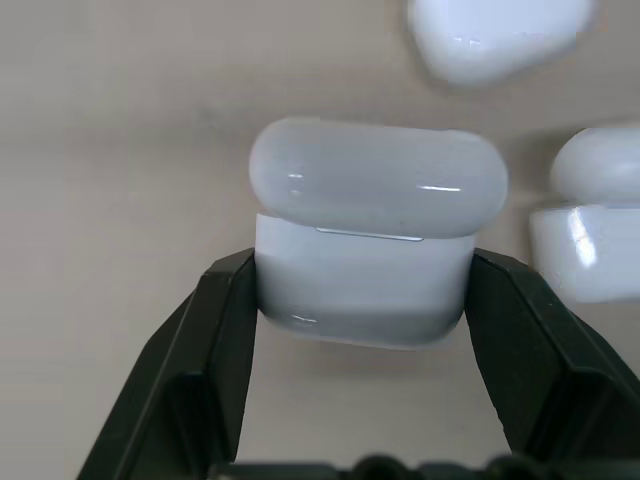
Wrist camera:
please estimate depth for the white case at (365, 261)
The camera is 0.083 meters from the white case at (365, 261).
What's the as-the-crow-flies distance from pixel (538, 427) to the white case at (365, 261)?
0.042 meters
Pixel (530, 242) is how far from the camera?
Its depth is about 0.114 meters.
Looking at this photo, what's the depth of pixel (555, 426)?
Roughly 0.064 meters from the viewpoint.
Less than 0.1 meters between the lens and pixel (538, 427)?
Yes
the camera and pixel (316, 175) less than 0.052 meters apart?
No
